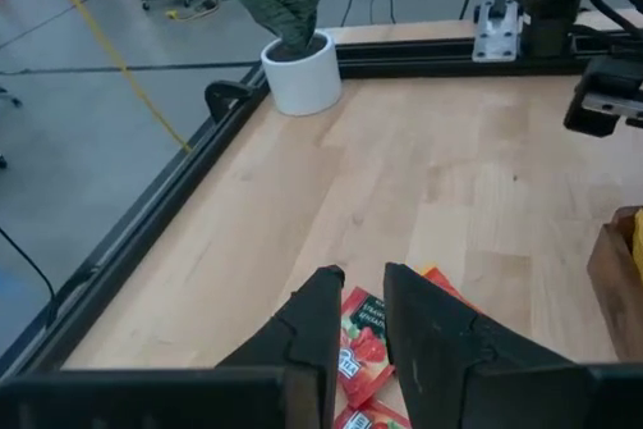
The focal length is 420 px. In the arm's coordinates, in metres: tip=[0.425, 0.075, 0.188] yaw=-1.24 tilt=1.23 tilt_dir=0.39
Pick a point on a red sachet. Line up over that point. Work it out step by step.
Red sachet: pixel (364, 369)
Spot straight below the gripper: below the image
Offset right in the image ≈ -0.012 m
Offset up in the image ≈ 0.067 m
Image right, in the arm's axes = (cos(yaw), sin(yaw)) = (cos(-1.24), sin(-1.24)) = (0.325, -0.946)
Image up, in the arm's axes = (-sin(yaw), cos(yaw)) = (0.946, 0.325)
Move = offset right · image right + offset up · image up = -0.012 · (0.325, -0.946) + 0.067 · (0.946, 0.325) = (0.059, 0.033) m
Target = tip + move = (0.425, 0.075) + (0.059, 0.033) = (0.484, 0.108) m
Length of the move = √(0.059² + 0.033²) = 0.068 m
Already lined up (within 0.02 m)? 0.068 ≥ 0.02, so no
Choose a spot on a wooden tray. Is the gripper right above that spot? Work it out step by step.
Wooden tray: pixel (632, 318)
Spot straight below the gripper: below the image
Offset right in the image ≈ 0.150 m
Offset up in the image ≈ 0.070 m
Image right, in the arm's axes = (cos(yaw), sin(yaw)) = (cos(-1.24), sin(-1.24)) = (0.325, -0.946)
Image up, in the arm's axes = (-sin(yaw), cos(yaw)) = (0.946, 0.325)
Move = offset right · image right + offset up · image up = 0.150 · (0.325, -0.946) + 0.070 · (0.946, 0.325) = (0.115, -0.119) m
Target = tip + move = (0.425, 0.075) + (0.115, -0.119) = (0.540, -0.044) m
Length of the move = √(0.115² + (-0.119)²) = 0.165 m
Lined up (within 0.02 m)? 0.165 ≥ 0.02, so no
